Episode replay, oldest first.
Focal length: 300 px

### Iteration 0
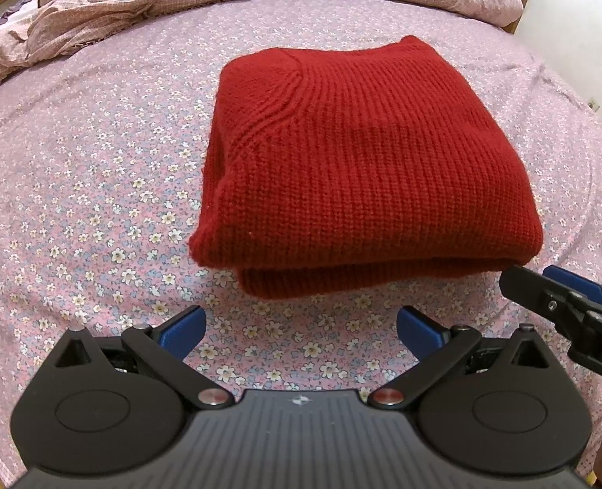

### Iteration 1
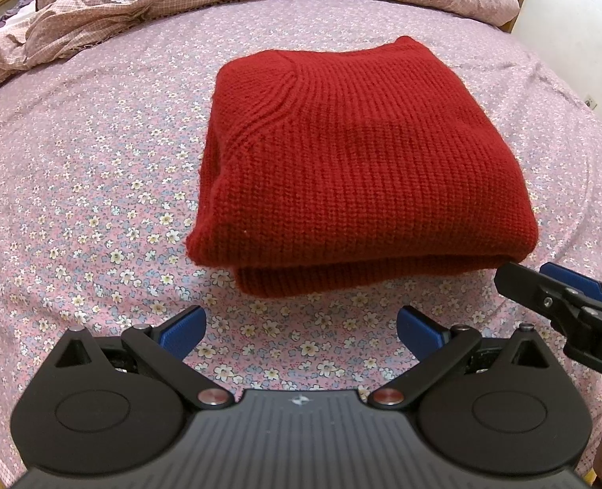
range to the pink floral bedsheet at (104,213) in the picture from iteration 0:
20.3 centimeters.
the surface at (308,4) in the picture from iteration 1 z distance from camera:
46.2 centimeters.
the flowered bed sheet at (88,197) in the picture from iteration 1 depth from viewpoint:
21.2 centimeters.
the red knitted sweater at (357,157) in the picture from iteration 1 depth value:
13.3 centimeters.
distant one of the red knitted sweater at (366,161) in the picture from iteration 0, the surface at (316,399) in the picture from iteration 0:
The red knitted sweater at (366,161) in the picture from iteration 0.
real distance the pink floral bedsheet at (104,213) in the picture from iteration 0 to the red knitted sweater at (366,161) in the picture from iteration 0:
20.4 centimeters.
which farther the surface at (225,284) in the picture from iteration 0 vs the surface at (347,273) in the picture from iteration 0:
The surface at (225,284) in the picture from iteration 0.
